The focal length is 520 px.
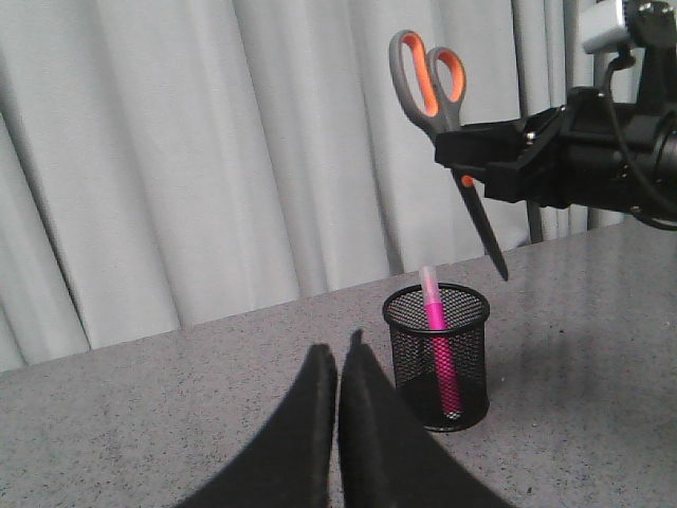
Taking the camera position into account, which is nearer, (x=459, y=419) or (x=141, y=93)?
(x=459, y=419)

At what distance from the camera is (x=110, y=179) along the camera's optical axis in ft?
1.933

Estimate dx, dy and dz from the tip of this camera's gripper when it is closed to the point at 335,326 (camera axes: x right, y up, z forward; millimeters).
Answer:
(-4, -78, 503)

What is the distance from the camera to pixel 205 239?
66.9cm

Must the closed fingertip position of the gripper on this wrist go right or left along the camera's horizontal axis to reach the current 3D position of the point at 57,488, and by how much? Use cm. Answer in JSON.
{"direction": "left", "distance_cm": 22.7}

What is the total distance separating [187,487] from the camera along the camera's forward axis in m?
0.410

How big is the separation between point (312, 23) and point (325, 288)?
0.341 m

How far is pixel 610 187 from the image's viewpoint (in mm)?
295

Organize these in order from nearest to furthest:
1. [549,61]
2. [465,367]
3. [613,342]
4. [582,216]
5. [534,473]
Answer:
[534,473] < [465,367] < [613,342] < [549,61] < [582,216]

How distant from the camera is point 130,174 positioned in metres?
0.606

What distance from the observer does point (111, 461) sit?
1.465ft

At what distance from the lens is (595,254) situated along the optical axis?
2.402 feet

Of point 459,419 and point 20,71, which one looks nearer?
point 459,419

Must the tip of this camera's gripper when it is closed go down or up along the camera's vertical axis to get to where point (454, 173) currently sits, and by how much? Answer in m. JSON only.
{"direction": "up", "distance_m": 0.075}

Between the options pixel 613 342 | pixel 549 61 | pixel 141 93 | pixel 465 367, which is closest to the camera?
pixel 465 367

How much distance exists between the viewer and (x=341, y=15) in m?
0.636

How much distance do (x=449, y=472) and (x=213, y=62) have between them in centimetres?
57.6

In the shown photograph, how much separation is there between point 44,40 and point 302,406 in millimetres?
580

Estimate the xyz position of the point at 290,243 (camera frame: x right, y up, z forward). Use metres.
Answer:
(-0.065, -0.015, 0.694)

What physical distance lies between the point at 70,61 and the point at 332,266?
38.6 cm

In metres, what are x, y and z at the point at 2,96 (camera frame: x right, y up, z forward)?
(-0.348, 0.141, 0.544)

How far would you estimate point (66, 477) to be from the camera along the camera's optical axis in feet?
1.427

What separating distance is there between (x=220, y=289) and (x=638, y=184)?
523mm

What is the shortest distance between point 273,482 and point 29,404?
58.7cm

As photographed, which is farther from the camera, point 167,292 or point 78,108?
point 167,292

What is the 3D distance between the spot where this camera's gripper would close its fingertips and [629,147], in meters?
0.243

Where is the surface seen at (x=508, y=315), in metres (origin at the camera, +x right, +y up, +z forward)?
(0.193, -0.095, 0.598)
